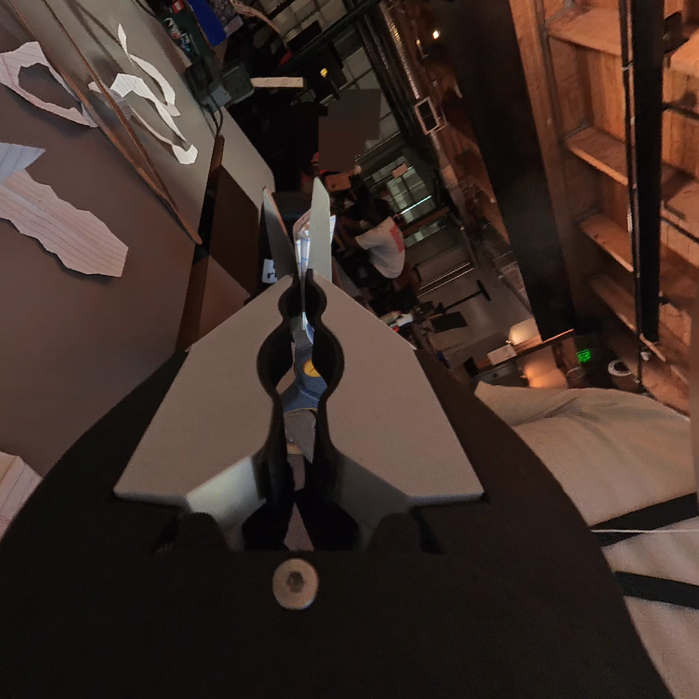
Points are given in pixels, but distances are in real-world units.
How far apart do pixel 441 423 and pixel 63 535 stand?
2.64 inches

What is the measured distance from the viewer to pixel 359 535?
1.019 feet

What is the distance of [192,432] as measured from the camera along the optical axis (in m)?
0.074

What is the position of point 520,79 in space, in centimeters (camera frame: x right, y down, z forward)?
(167.9, -275.6, 389.4)

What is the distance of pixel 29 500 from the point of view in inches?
2.40

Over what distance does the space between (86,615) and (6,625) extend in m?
0.012

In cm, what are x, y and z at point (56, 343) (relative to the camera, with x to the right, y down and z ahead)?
(-16.6, -0.4, 20.1)

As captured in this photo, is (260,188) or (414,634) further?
(260,188)

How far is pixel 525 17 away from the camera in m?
3.485

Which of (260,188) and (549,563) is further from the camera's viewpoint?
(260,188)

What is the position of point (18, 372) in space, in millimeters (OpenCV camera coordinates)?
(-166, 11, 177)

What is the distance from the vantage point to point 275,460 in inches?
3.01

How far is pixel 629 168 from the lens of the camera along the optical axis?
339.1cm

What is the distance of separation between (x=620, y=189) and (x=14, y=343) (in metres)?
5.732

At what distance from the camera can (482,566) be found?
2.40 inches

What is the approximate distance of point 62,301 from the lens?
0.705 feet

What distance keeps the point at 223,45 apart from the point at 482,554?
353.8 centimetres

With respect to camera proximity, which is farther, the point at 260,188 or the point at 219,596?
the point at 260,188

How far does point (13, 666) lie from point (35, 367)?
19.3 cm

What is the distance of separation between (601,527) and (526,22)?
471.1cm

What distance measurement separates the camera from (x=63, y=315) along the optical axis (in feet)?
0.698
